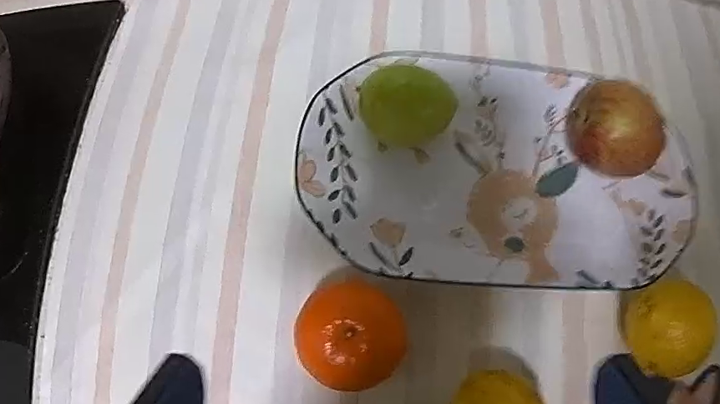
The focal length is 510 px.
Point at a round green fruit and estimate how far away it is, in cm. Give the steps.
Pixel: (406, 105)
Edge pixels: (371, 70), (437, 136)
Size in the image = sqrt((437 - 371)**2 + (136 - 70)**2) = 93 px
Physical size ~ 5.8 cm
Depth = focal length * physical size / size in the image = 510 * 5.8 / 93 = 31.8 cm
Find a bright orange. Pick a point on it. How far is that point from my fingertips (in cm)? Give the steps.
Where the fingertips would meet: at (396, 346), depth ~ 13.1 cm
Bright orange: at (349, 335), depth ~ 26.5 cm
Forward = object depth - fingertip depth = 26.5 - 13.1 = 13.4 cm
Right of the fingertips ~ -2.5 cm
Down from the fingertips ~ 3.0 cm
Total distance = sqrt(forward**2 + right**2 + down**2) = sqrt(13.4**2 + (-2.5)**2 + 3.0**2) = 14.0 cm
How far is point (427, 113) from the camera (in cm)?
30.8
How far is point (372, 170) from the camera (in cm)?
33.9
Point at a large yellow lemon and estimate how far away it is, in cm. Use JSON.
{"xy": [669, 326], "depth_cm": 26.7}
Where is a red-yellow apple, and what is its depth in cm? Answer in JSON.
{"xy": [616, 128], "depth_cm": 29.9}
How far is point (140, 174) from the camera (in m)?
0.337
